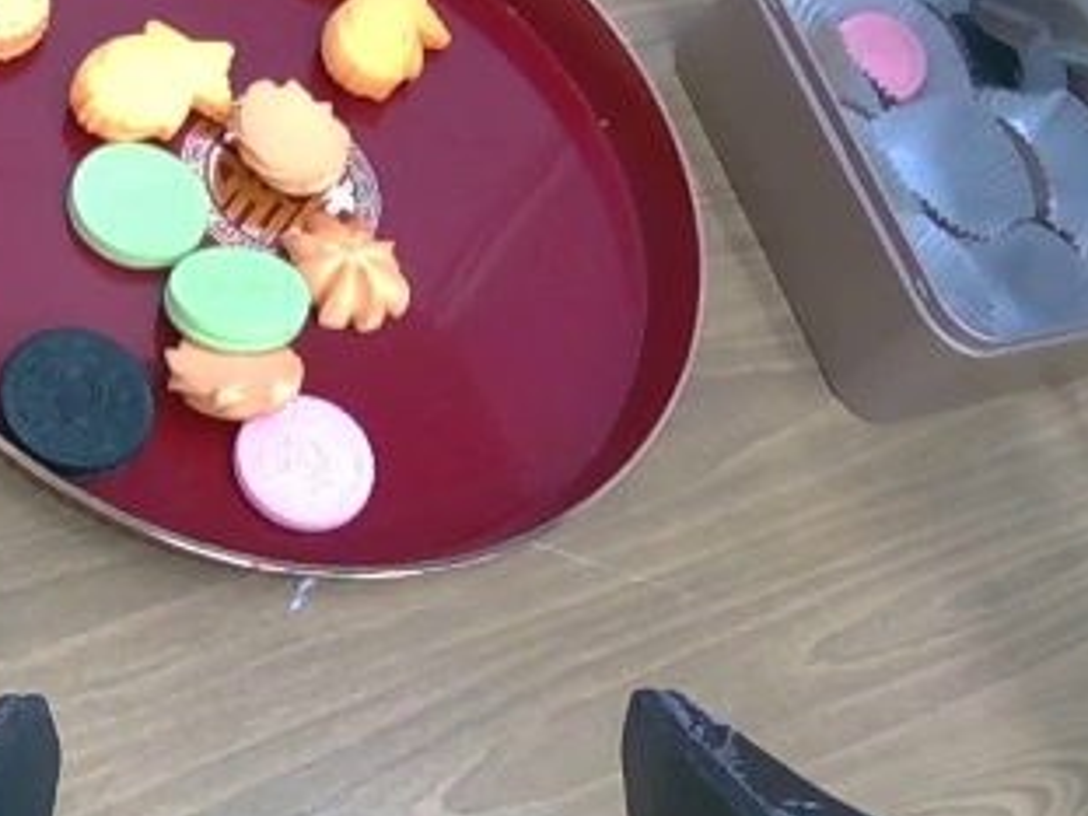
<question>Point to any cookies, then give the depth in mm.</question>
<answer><239, 292>, 422 mm</answer>
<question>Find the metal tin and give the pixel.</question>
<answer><785, 148></answer>
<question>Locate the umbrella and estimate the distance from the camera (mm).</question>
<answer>Umbrella not found</answer>
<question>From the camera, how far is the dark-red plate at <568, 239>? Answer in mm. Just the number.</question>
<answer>494</answer>
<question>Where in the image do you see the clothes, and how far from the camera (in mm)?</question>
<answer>Not visible</answer>
